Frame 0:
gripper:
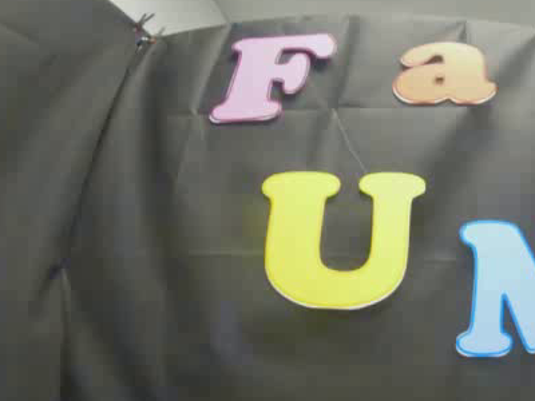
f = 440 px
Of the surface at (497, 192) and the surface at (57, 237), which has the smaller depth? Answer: The surface at (497, 192).
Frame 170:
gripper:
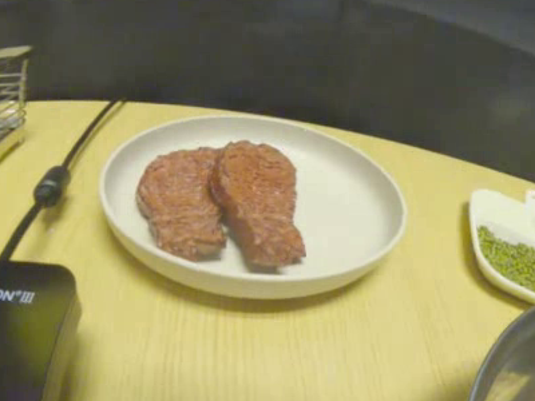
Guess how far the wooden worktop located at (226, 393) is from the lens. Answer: 7.1 inches.
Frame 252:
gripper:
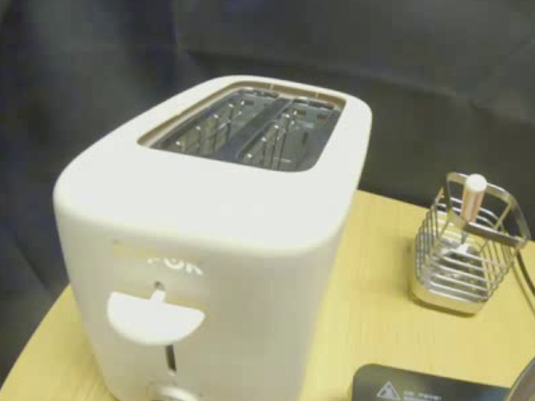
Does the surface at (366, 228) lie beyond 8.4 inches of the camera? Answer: Yes.
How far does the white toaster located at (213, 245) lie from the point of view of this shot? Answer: 5.9 inches.
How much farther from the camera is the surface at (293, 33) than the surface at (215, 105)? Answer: 8.1 inches.
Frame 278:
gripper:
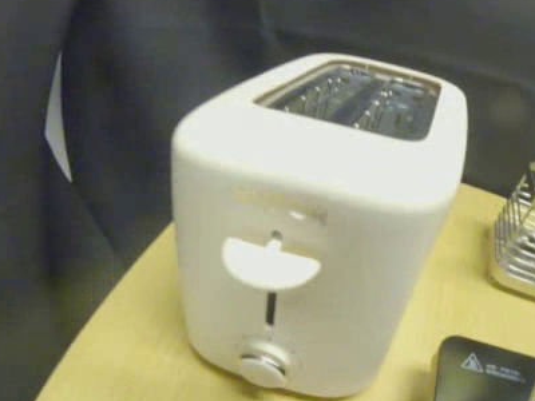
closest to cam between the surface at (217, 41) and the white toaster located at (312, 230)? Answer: The white toaster located at (312, 230).
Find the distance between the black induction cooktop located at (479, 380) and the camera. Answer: 7.8 inches.
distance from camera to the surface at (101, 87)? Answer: 24.2 inches.
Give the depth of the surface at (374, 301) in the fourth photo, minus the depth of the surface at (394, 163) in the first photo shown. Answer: -29.8 inches.
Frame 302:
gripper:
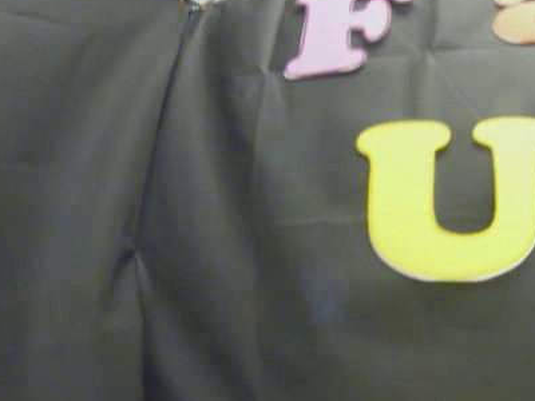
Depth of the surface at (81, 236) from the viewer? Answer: 32.5 inches.
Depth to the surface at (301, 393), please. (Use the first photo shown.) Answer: 32.1 inches.
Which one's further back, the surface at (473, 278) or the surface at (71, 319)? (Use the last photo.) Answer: The surface at (71, 319).
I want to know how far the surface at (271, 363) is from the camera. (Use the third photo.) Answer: 7.3 inches.
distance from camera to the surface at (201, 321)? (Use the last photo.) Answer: 34.8 inches.
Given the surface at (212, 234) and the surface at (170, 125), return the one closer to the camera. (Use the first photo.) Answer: The surface at (212, 234).
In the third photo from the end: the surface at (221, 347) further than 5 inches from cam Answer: Yes.
